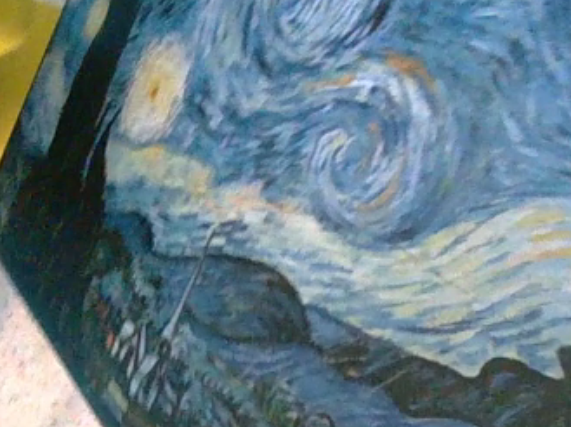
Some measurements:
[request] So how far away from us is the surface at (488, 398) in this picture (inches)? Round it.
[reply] 3 in or so.
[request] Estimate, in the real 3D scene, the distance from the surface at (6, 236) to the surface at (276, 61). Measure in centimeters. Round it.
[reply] I get 10 cm.
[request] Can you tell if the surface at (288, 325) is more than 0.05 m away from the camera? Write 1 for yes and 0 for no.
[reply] 1
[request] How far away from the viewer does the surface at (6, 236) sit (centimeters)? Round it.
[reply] The depth is 18 cm.
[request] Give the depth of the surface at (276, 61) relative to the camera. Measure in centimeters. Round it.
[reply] The camera is 12 cm from the surface at (276, 61).
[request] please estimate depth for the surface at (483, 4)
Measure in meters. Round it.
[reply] The surface at (483, 4) sits about 0.09 m away.
